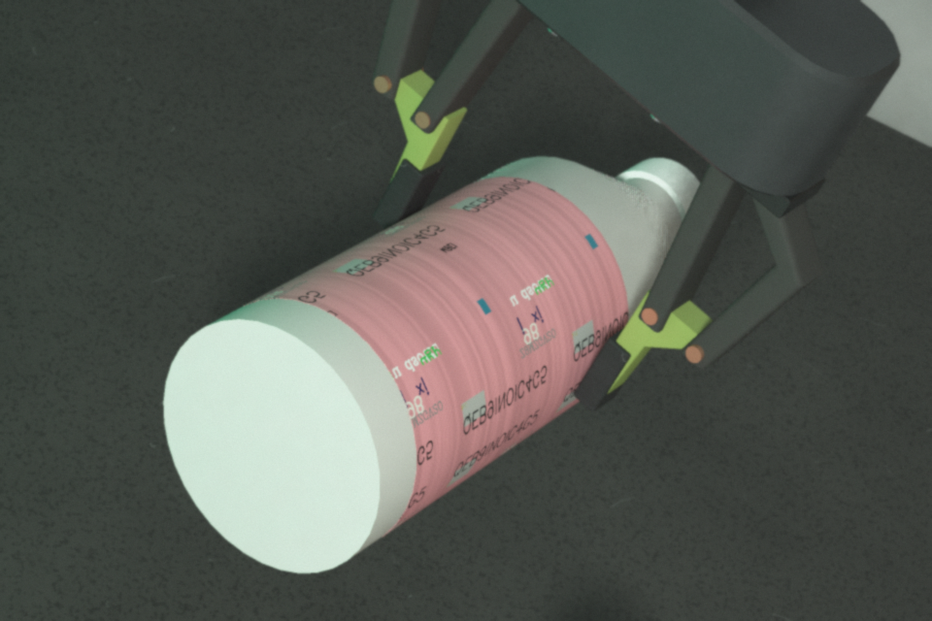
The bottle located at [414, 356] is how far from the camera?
About 63.5cm

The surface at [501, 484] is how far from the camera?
About 85.7cm

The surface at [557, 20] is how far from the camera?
About 63.8cm

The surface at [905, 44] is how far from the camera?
About 235.3cm

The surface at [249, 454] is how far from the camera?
About 64.2cm

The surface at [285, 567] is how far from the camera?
About 64.9cm

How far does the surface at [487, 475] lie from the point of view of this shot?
About 85.7cm

